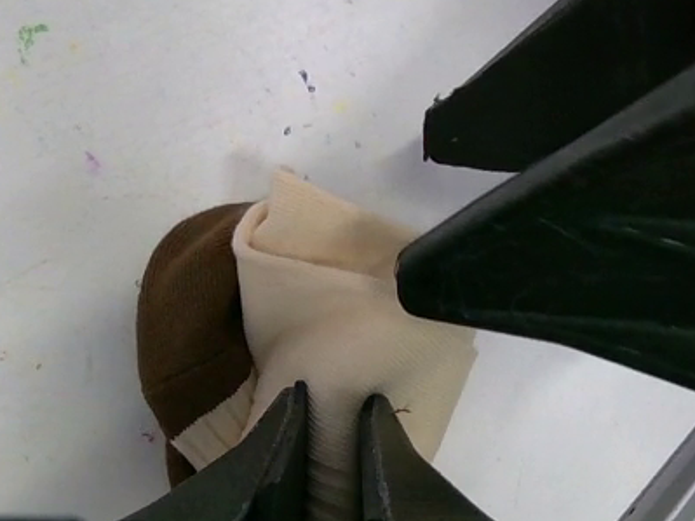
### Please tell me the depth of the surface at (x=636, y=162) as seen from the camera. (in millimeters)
94 mm

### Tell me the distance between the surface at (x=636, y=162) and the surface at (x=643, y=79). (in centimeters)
6.3 cm

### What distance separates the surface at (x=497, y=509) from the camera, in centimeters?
20.7 cm

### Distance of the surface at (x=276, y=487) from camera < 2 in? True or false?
False

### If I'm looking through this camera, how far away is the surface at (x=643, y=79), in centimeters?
14.6 cm

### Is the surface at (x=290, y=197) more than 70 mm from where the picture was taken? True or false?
True

